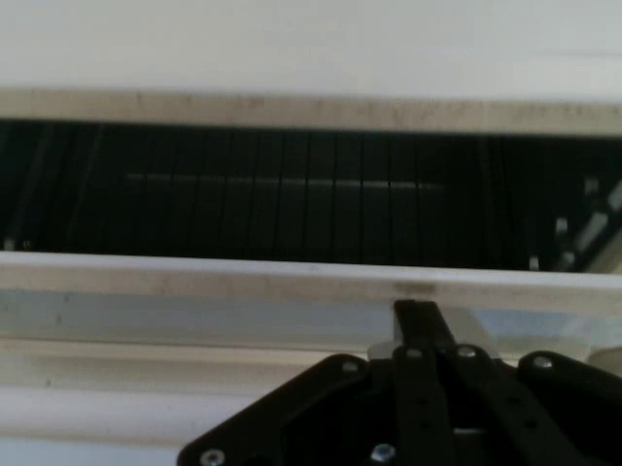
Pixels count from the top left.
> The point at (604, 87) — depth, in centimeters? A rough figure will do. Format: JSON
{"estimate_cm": 20}
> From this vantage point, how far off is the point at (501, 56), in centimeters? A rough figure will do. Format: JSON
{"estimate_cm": 21}
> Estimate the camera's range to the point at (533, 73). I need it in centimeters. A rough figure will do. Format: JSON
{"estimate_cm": 20}
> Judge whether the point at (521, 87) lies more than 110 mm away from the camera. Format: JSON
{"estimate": true}
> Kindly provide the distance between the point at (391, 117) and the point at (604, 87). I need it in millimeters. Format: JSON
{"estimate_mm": 71}
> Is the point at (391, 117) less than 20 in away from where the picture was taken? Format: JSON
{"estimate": true}
